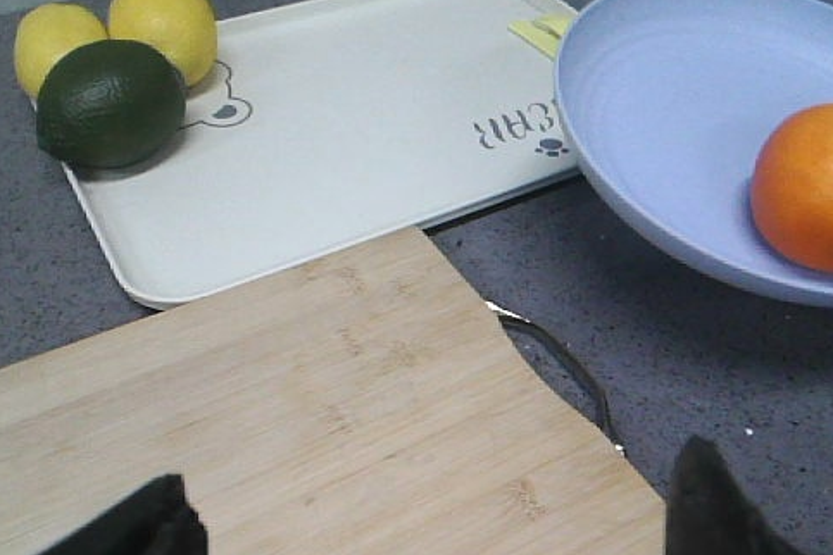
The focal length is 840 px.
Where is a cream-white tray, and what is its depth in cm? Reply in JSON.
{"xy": [357, 116], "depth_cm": 54.8}
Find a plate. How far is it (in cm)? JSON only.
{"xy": [680, 73], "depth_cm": 44.1}
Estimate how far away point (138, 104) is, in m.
0.470
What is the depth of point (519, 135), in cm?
53.6
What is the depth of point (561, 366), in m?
0.409
